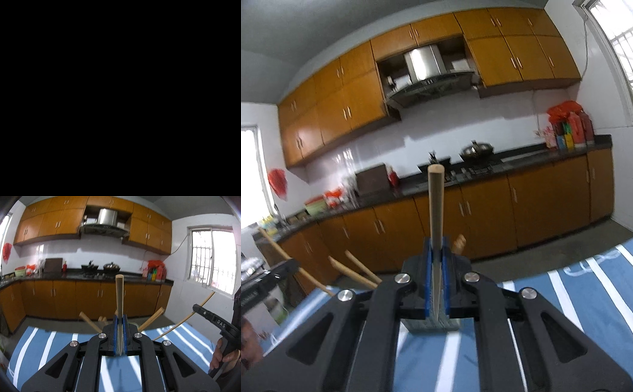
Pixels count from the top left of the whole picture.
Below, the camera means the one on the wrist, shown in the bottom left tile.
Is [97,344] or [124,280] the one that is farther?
[124,280]

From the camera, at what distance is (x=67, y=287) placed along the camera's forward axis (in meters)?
1.212

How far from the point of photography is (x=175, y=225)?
1506 mm

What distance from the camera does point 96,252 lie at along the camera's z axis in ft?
5.580

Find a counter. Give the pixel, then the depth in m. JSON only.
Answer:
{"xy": [60, 292], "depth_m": 1.192}

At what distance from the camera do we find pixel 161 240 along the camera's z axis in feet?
5.462

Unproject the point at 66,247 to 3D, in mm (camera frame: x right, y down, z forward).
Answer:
(-1077, -924, 1458)

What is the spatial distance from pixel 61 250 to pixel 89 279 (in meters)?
0.994

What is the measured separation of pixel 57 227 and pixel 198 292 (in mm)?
2718

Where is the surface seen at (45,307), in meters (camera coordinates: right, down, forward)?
(-1.241, 0.233, 1.165)

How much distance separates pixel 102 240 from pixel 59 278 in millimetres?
1138

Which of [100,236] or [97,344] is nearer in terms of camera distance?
[97,344]

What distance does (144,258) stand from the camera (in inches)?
81.30

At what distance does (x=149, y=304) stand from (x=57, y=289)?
66.17 inches

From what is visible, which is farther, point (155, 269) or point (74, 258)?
point (155, 269)

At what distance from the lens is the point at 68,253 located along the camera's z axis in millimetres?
1516

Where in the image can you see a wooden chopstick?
(120,294)

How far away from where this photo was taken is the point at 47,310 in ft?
3.900

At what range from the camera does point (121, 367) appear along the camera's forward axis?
28.8 cm
